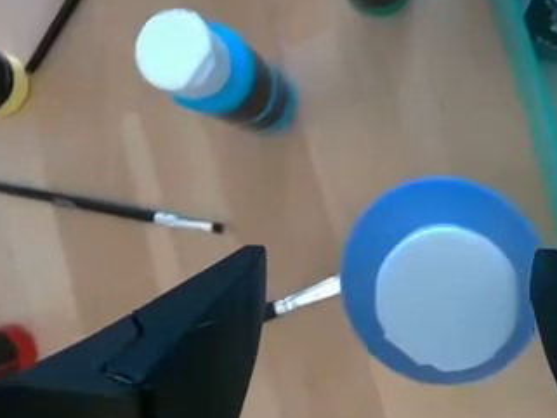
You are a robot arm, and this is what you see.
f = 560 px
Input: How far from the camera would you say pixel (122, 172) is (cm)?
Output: 30.3 cm, roughly.
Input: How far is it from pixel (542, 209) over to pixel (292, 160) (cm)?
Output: I get 12.1 cm.
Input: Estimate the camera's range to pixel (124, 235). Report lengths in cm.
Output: Roughly 30.3 cm from the viewpoint.
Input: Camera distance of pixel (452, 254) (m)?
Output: 0.104 m from the camera.
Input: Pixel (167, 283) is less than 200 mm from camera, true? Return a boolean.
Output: false
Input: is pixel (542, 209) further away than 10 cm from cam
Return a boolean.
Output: true
